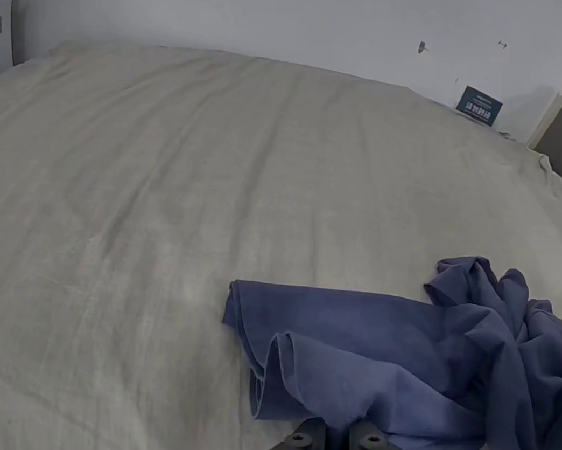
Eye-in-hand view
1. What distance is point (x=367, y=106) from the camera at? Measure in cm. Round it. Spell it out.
Sixty-seven centimetres.
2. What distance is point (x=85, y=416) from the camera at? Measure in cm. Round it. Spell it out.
Sixteen centimetres.
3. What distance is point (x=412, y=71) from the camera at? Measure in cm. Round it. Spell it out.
Ninety-four centimetres.
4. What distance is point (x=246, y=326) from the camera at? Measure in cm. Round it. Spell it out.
Twenty-one centimetres.
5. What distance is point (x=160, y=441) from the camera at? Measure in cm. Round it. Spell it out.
Fifteen centimetres.
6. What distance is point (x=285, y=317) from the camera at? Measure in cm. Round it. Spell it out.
Twenty-two centimetres.
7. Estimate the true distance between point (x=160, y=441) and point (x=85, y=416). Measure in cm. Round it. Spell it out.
Six centimetres.
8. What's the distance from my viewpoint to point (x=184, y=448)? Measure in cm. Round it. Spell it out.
Fifteen centimetres.
